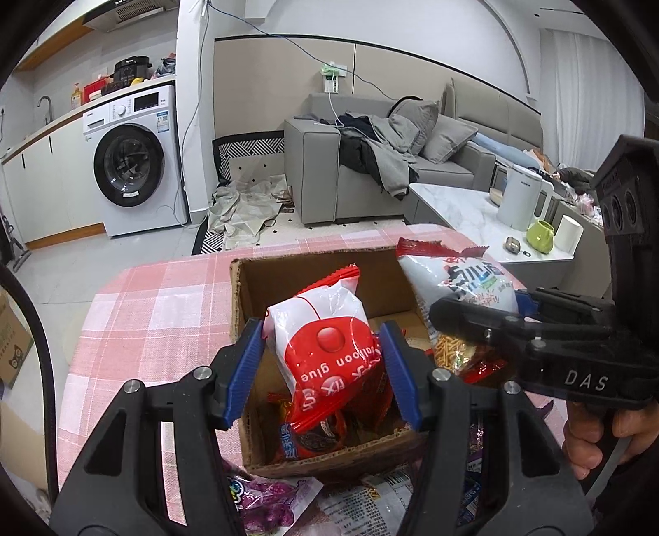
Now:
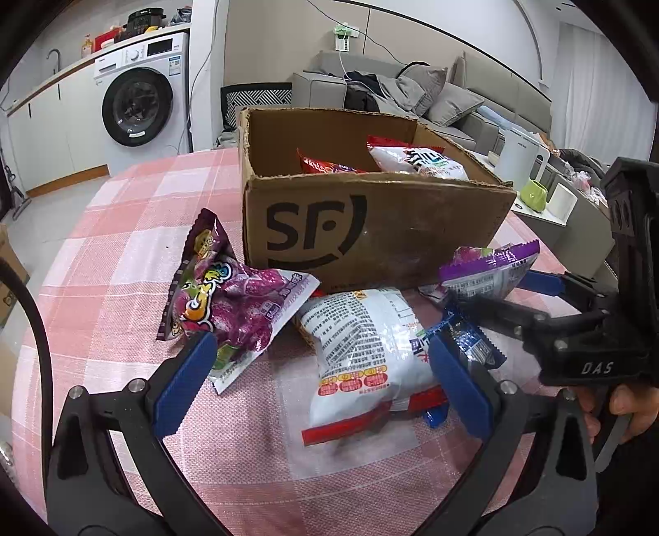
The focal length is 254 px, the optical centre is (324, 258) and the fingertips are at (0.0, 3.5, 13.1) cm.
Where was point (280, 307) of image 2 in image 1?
[294, 498]
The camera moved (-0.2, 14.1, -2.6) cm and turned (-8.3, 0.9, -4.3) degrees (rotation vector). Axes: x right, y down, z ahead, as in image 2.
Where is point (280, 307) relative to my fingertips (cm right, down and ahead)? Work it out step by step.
In image 1: (294, 498)
Lens distortion: too large to triangulate
Estimated depth ≈ 17.7 cm
Right of the camera = (x - centre x) × depth / focal length = (280 - 324) × 17.7 / 254 = -3.1 cm
Down from the camera = (y - centre y) × depth / focal length = (307 - 258) × 17.7 / 254 = 3.4 cm
From the fingertips = (right, down, depth) - fingertips = (-3.1, 3.4, 17.7) - (0.0, 3.5, 13.1) = (-3.1, -0.1, 4.6) cm
If I closed now, would that point be between the fingertips? no
